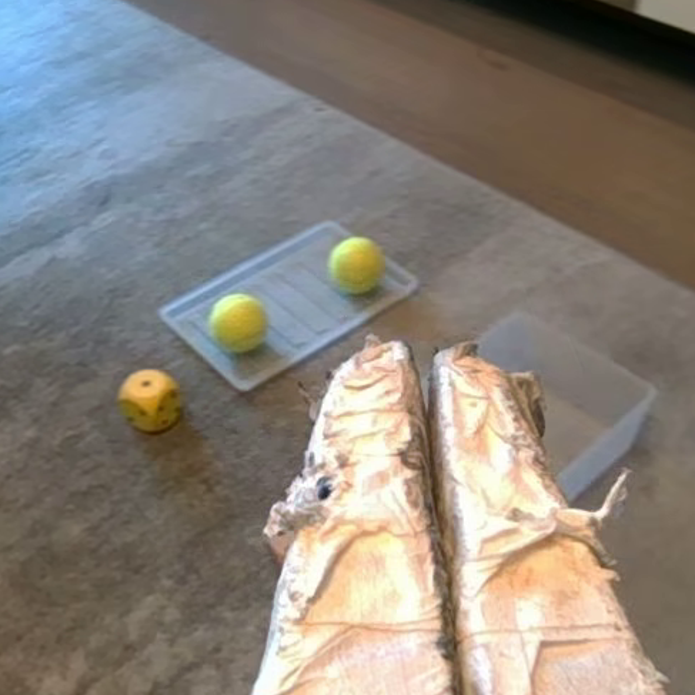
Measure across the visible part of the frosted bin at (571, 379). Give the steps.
Physical size ≈ 16.9 cm
Endpoints: (537, 320), (619, 459)
Size in pixels = √((619 - 537)² + (459 - 320)²) = 161 px
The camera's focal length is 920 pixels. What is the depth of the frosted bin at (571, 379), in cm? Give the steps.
Depth = focal length · physical size / size in pixels = 920 · 16.9 / 161 = 96.6 cm
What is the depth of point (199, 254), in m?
1.204
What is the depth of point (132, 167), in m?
1.366
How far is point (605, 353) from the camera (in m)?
1.031
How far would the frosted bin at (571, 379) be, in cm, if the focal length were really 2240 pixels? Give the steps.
Depth = focal length · physical size / size in pixels = 2240 · 16.9 / 161 = 235.1 cm
